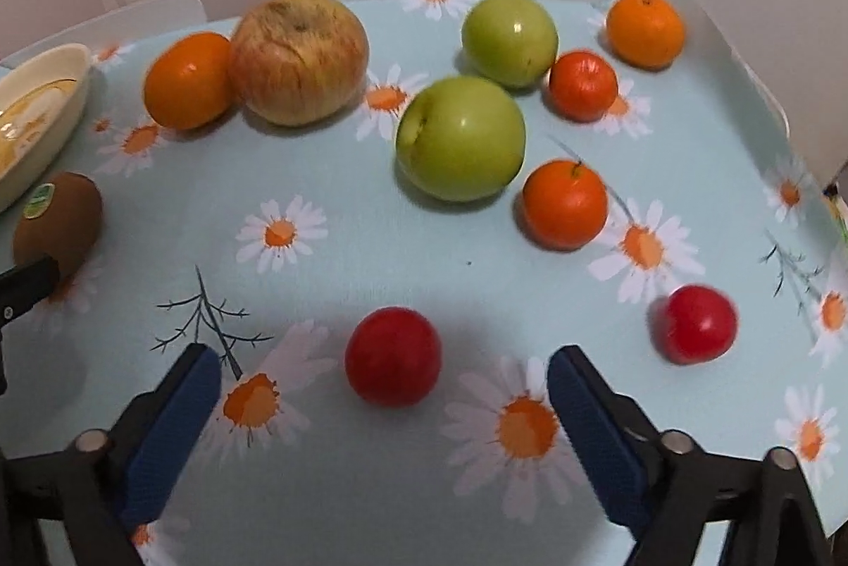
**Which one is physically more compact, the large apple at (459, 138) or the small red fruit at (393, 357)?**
The small red fruit.

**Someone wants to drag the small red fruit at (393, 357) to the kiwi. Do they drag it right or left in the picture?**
Left.

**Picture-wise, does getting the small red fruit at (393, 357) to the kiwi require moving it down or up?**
Up.

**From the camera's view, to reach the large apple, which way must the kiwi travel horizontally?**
Right.

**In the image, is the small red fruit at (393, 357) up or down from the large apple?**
Down.

